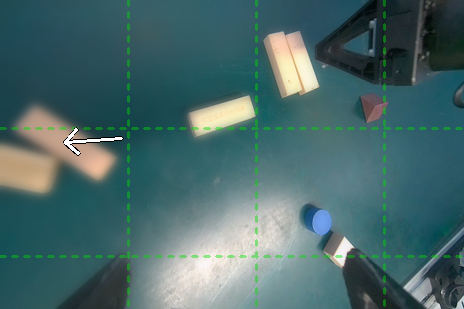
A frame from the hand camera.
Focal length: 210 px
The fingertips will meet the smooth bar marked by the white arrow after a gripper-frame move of 5.8 inches to the left, 0.1 inches up and 4.2 inches forward.
